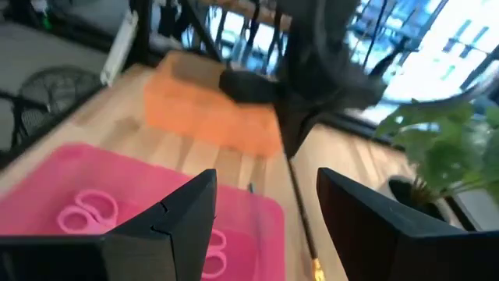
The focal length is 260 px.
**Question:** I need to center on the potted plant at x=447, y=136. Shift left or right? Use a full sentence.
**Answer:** The side of the gripper that the potted plant at x=447, y=136 is on is the right.

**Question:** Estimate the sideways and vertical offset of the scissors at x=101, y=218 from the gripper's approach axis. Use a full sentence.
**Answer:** The in-plane displacement from the gripper axis to the scissors at x=101, y=218 amounts to 0.175 meters left and 0.128 meters down.

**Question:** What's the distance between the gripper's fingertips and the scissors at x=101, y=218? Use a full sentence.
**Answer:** From the end effector fingertips to the scissors at x=101, y=218 it is 0.257 meters.

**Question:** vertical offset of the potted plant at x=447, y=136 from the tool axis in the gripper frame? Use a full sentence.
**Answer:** The up/down move of the end effector in its own frame that lines it up with the potted plant at x=447, y=136 is 0.046 meters down.

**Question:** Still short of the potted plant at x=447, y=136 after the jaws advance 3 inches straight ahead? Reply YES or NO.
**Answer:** YES

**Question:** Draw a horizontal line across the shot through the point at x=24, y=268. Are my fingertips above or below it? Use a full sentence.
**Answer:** The fingertips appear above the point at x=24, y=268 in the shot.

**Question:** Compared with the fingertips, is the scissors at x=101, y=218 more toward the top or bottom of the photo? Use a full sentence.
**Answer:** The scissors at x=101, y=218 is closer to the bottom edge than the fingertips.

